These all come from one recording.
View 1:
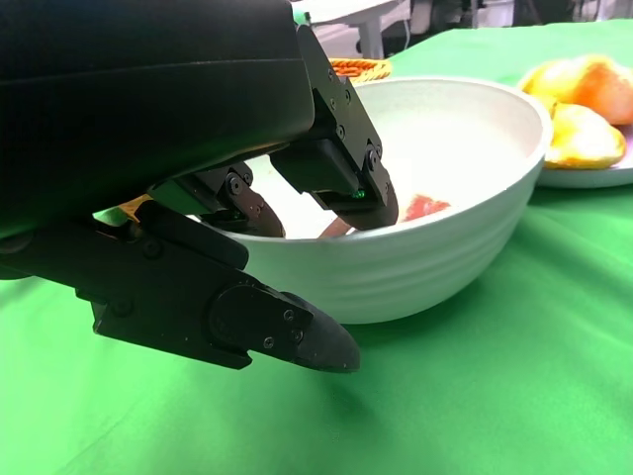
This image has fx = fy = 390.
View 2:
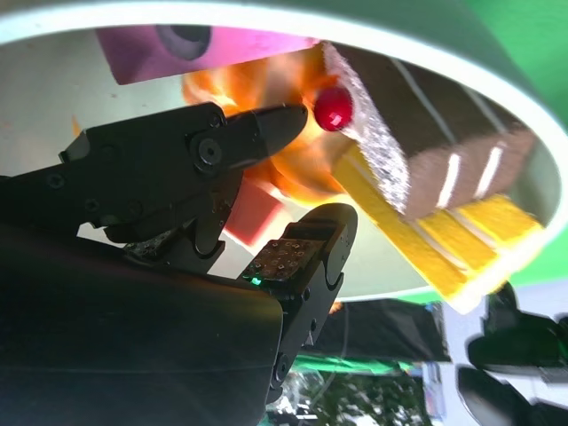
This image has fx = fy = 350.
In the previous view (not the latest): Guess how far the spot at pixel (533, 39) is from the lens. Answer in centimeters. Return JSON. {"value_cm": 63.9}
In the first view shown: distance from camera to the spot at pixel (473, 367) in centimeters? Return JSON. {"value_cm": 19.7}
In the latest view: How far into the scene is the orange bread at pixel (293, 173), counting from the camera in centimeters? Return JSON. {"value_cm": 16.0}
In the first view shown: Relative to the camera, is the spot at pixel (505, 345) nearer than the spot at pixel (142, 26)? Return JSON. {"value": false}
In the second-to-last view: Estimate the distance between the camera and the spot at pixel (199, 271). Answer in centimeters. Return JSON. {"value_cm": 10.5}
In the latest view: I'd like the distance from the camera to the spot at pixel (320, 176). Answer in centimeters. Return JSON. {"value_cm": 15.7}
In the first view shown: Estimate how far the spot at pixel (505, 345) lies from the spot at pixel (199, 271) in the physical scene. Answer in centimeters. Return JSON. {"value_cm": 17.1}
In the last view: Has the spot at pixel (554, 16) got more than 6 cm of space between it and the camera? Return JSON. {"value": true}
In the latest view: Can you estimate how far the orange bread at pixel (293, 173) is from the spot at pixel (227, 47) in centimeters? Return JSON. {"value_cm": 7.5}
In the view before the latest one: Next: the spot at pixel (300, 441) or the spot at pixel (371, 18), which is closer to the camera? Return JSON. {"value": "spot at pixel (300, 441)"}
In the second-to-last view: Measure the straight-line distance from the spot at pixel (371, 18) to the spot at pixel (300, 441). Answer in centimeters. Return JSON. {"value_cm": 135.8}
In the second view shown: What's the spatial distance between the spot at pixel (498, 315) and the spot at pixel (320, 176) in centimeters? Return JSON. {"value_cm": 19.9}
